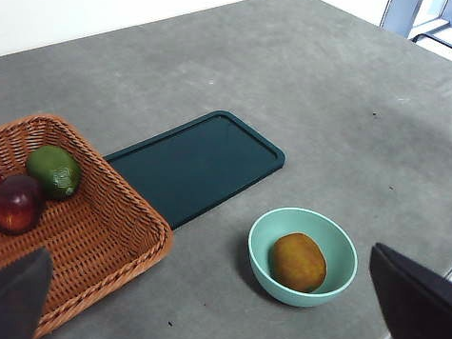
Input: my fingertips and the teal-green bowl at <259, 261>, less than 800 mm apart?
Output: yes
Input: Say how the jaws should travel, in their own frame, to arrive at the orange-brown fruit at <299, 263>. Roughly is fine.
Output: 94 mm right, 209 mm down, 300 mm forward
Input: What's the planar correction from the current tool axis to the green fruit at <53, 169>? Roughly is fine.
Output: 193 mm left, 130 mm down
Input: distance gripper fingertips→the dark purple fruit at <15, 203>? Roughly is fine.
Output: roughly 416 mm
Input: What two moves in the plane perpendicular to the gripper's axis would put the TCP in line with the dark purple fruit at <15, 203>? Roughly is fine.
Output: 218 mm left, 147 mm down
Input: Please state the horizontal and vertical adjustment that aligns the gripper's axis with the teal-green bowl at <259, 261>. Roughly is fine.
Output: 53 mm right, 224 mm down
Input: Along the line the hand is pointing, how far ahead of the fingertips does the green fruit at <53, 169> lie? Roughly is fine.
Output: roughly 378 mm
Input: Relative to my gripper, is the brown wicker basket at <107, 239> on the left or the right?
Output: left
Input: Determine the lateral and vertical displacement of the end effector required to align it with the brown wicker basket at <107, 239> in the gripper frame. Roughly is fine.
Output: 127 mm left, 205 mm down
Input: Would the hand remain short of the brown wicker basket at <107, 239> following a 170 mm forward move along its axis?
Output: yes
